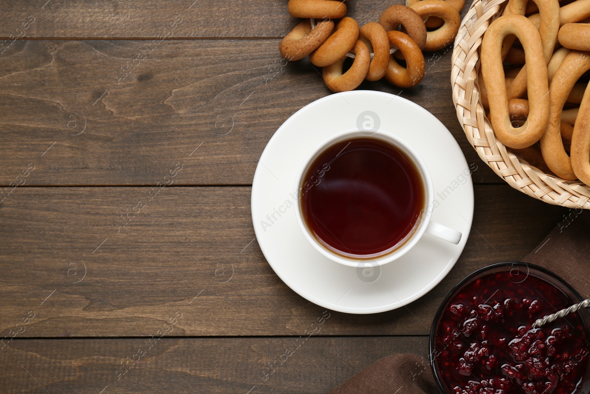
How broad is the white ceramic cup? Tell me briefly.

Something like 8.5 cm.

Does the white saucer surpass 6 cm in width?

Yep

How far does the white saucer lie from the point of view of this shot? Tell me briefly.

Approximately 35.8 cm.

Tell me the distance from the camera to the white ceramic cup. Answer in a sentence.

Its depth is about 34.3 cm.

